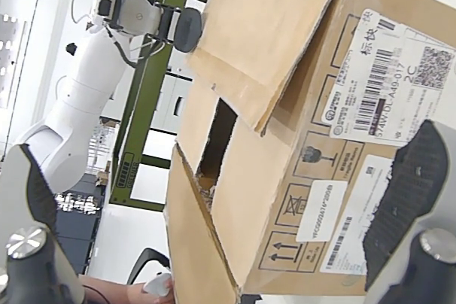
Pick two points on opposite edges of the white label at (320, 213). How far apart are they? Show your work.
Actual size ≈ 5.0 cm
Endpoints: (312, 241), (331, 179)
Apparent size = √((331 − 312)² + (241 − 179)²) = 65 px
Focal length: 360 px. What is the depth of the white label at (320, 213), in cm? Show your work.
Distance = focal length × actual size / apparent size = 360 × 5.0 / 65 = 27.7 cm
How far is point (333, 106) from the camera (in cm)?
23.3
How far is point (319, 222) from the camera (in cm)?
26.3
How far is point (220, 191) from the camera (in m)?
0.33
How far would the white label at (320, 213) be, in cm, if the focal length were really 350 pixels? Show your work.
Distance = focal length × actual size / apparent size = 350 × 5.0 / 65 = 26.9 cm
